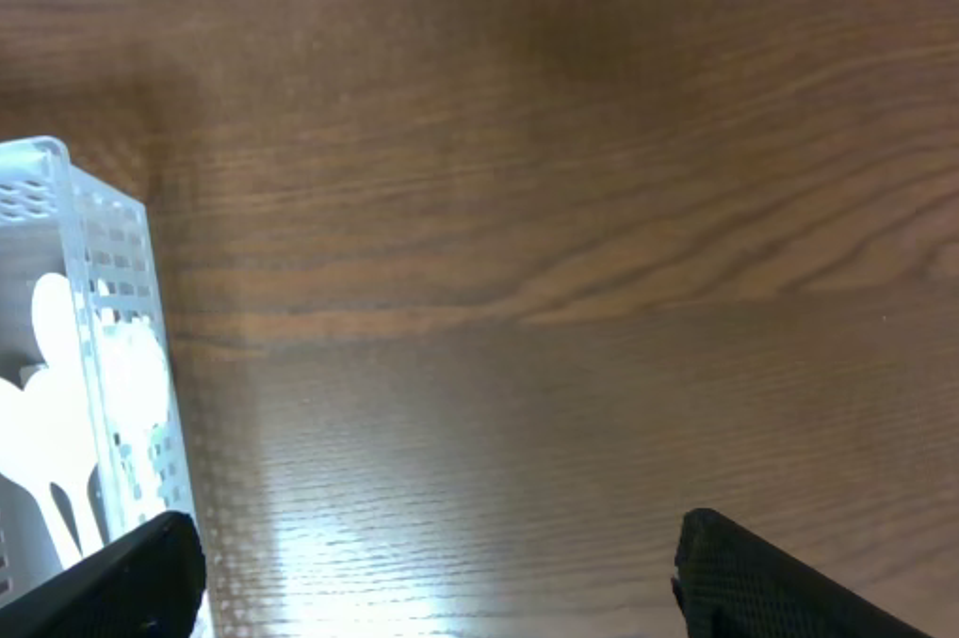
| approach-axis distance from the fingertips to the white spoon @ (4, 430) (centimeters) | 20.1 |
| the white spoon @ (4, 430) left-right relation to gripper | left |
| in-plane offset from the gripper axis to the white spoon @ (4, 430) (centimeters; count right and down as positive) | (-22.8, 10.9) |
